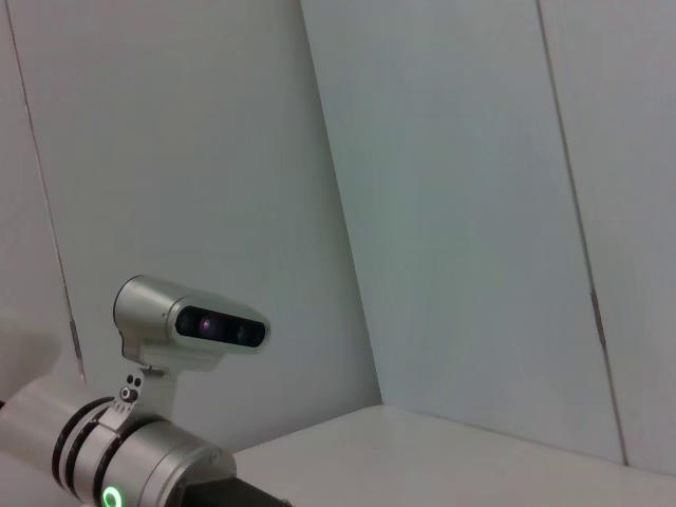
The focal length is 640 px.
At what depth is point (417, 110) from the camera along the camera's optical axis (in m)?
0.709

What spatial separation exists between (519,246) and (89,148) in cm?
50.1

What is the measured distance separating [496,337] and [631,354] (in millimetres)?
153

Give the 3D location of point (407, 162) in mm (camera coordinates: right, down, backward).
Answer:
(72, -108, -740)

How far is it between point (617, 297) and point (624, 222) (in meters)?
0.063

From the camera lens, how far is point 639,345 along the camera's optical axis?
1.693 feet

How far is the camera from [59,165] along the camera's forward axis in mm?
741

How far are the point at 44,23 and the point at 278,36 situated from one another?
0.951 feet

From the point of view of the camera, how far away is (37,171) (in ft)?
2.393

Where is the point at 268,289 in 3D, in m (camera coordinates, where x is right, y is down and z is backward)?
(-0.101, 0.046, -0.847)

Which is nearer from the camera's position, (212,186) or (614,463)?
(614,463)

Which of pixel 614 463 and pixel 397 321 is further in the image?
pixel 397 321

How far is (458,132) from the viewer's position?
656 millimetres

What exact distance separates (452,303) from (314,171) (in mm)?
292

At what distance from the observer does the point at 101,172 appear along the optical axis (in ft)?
2.497

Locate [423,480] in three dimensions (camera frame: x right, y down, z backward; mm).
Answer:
(74, 212, -609)

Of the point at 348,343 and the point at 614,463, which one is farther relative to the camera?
the point at 348,343

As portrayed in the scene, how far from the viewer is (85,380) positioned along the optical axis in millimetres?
746

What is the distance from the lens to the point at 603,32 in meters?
0.495

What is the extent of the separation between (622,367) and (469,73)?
30.7cm

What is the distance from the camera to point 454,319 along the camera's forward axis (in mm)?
711
